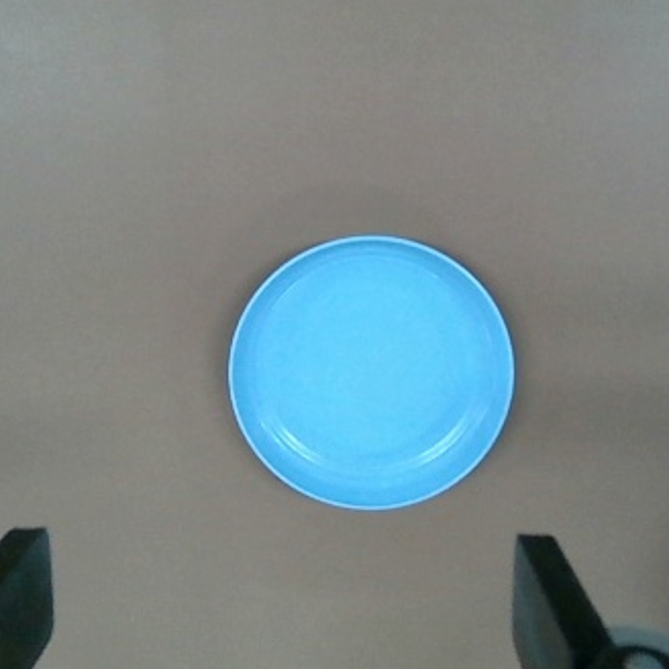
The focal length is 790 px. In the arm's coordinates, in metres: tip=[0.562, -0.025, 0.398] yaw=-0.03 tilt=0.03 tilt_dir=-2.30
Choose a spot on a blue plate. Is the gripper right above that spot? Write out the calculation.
Blue plate: at (370, 366)
Where the gripper would land: (333, 272)
Error right in the image ~ 0.025 m
Error up in the image ~ -0.069 m
Image right, in the arm's axes = (cos(yaw), sin(yaw)) = (cos(-0.03), sin(-0.03)) = (1.000, -0.030)
Image up, in the arm's axes = (-sin(yaw), cos(yaw)) = (0.030, 1.000)
Move = error right * image right + error up * image up = 0.025 * (1.000, -0.030) + (-0.069) * (0.030, 1.000) = (0.023, -0.070) m
Goal = tip + move = (0.562, -0.025) + (0.023, -0.070) = (0.585, -0.095) m
Length of the move = sqrt(0.023**2 + (-0.070)**2) = 0.074 m
Lined up (within 0.02 m)? 0.074 >= 0.02, so no
